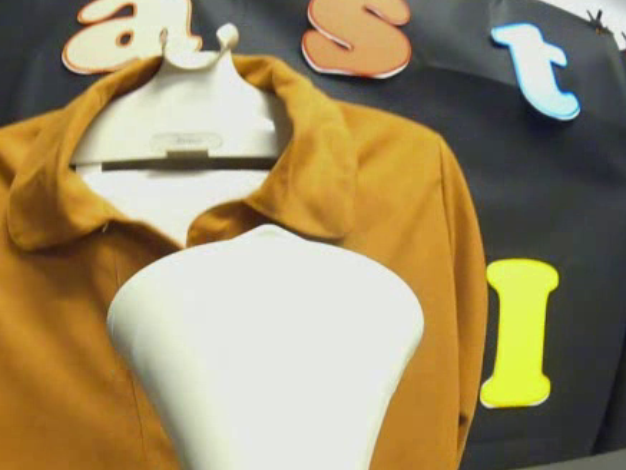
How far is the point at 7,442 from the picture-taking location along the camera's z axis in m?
0.23

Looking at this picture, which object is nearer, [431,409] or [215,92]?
[431,409]

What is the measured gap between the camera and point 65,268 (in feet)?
0.88

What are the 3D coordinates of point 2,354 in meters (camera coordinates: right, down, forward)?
(-0.203, 0.076, 0.248)

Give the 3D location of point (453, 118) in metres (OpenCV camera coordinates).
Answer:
(0.260, -0.265, 0.841)

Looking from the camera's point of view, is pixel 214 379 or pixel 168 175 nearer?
pixel 214 379

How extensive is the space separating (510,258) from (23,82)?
94.0cm

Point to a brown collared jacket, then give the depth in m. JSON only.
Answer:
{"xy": [32, 393], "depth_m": 0.248}

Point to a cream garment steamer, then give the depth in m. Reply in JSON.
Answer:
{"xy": [270, 393], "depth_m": 0.108}

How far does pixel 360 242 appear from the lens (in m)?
0.31

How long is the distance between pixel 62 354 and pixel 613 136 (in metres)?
1.16

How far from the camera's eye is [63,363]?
0.846 ft

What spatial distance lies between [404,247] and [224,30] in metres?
0.23

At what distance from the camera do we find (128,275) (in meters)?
0.27

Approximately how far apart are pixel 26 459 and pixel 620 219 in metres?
1.14

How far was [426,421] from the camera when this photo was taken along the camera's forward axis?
0.29m

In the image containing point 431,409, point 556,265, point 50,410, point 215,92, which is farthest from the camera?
point 556,265

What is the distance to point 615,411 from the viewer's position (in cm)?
84.6

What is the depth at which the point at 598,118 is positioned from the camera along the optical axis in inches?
36.44
